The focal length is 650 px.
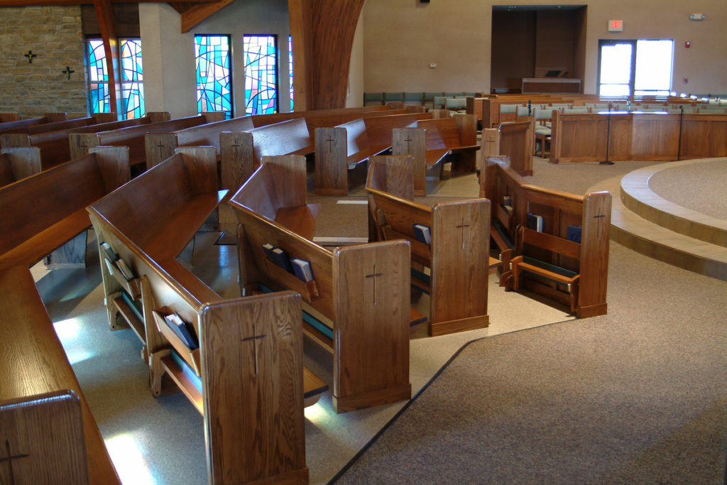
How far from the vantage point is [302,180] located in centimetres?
454

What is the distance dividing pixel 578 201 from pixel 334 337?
5.35ft

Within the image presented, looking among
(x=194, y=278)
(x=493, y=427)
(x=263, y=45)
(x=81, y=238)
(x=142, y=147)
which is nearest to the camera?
(x=493, y=427)

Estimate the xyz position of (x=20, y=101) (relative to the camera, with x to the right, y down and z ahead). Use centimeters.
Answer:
(-608, -251, 1162)

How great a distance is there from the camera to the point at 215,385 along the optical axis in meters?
1.81

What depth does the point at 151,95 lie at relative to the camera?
34.7 feet

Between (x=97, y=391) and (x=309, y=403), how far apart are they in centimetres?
96

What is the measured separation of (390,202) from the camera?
11.5 ft

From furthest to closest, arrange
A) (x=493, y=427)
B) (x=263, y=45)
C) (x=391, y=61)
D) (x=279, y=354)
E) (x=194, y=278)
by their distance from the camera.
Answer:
(x=391, y=61) → (x=263, y=45) → (x=194, y=278) → (x=493, y=427) → (x=279, y=354)

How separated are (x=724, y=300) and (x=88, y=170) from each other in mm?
4041

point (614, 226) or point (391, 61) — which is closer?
point (614, 226)

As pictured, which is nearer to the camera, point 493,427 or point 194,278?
point 493,427

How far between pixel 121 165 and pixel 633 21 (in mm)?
15783

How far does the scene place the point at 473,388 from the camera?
8.32ft

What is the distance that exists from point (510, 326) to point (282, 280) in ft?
3.71

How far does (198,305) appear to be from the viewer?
1828mm

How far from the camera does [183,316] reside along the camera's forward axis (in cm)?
205

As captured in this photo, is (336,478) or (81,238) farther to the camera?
(81,238)

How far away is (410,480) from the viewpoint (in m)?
1.95

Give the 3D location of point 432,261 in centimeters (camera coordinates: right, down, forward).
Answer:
(31, 9, 294)

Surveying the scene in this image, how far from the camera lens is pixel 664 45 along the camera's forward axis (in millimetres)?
17078

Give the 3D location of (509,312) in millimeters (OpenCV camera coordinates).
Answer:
(756, 364, 3393)

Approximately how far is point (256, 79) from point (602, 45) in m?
10.1
